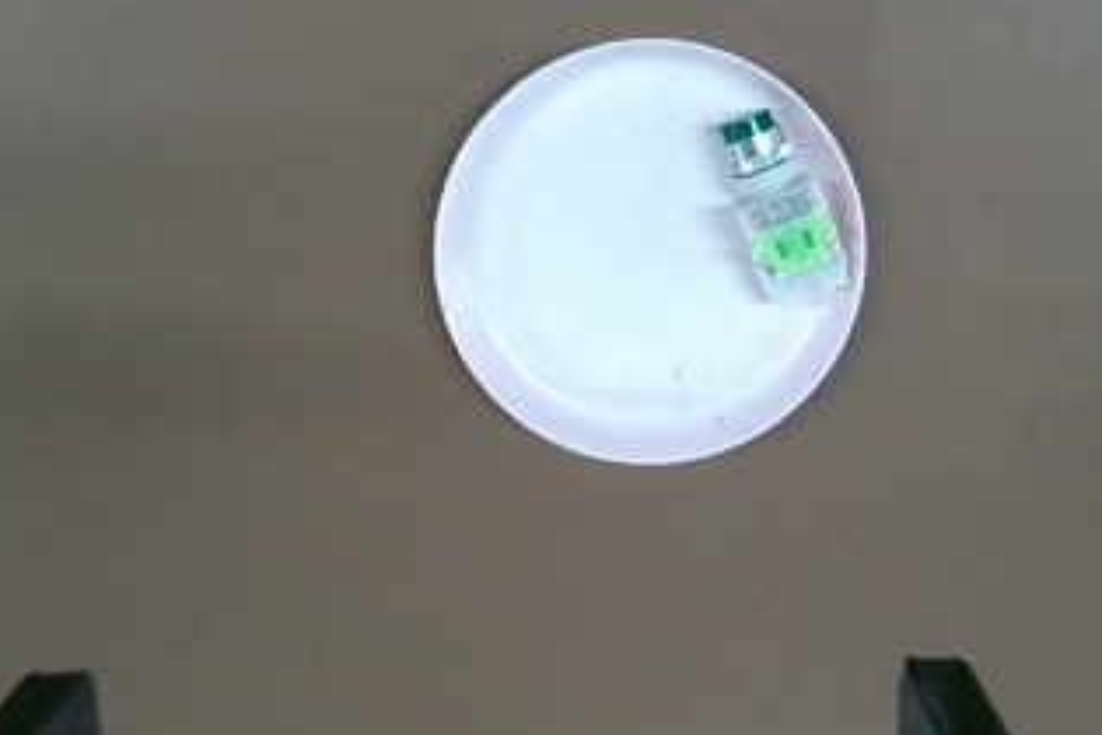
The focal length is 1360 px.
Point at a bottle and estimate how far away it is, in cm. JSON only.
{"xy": [788, 232], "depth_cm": 56.4}
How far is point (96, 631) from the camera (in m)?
0.617
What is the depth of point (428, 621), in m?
0.616
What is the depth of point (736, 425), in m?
0.597
